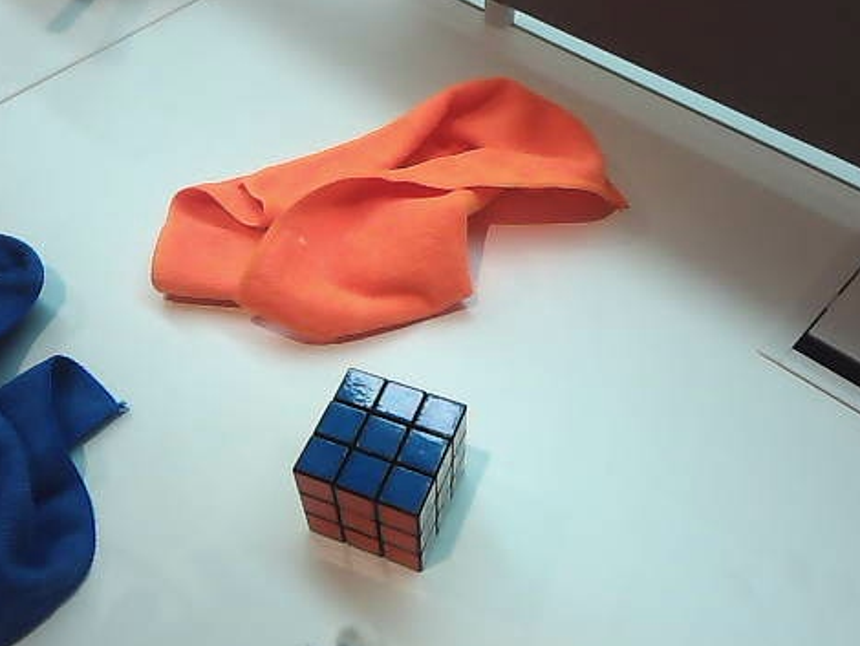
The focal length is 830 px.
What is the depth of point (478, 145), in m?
0.528
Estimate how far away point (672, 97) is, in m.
0.579
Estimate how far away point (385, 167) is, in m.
0.514
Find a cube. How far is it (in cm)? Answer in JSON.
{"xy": [379, 467], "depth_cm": 34.5}
